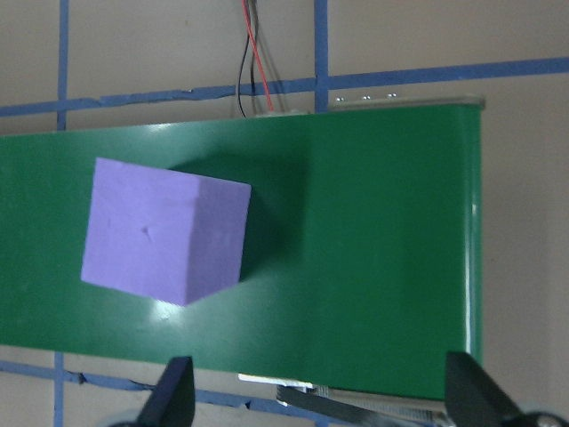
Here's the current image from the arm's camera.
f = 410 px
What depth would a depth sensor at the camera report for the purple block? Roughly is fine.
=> That's 195 millimetres.
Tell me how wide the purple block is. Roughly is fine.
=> About 82 millimetres, judging by the image.
